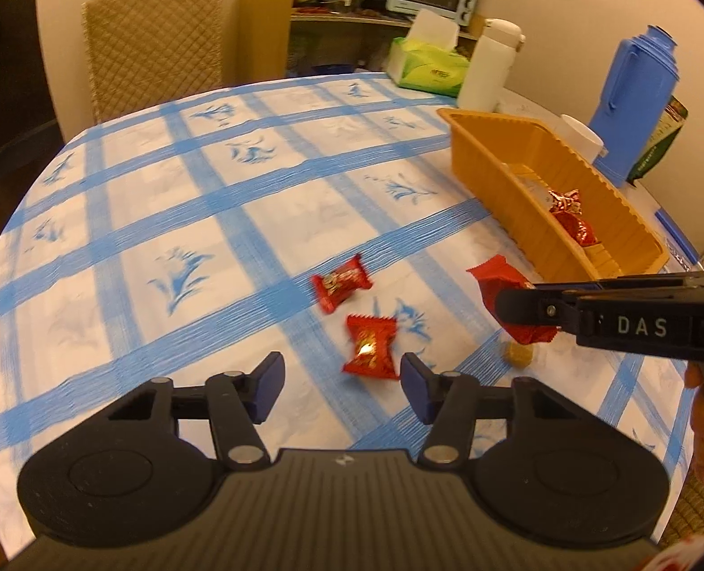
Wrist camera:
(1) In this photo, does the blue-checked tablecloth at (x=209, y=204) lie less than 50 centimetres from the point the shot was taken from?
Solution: Yes.
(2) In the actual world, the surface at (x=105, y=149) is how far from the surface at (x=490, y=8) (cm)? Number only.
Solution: 146.0
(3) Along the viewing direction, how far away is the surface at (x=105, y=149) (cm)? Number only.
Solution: 29.8
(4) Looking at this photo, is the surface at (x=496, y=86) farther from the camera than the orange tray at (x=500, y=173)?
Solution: Yes.
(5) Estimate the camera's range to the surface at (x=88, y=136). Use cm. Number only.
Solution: 30.9
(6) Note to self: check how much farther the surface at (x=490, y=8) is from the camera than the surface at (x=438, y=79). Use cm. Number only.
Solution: 43.3
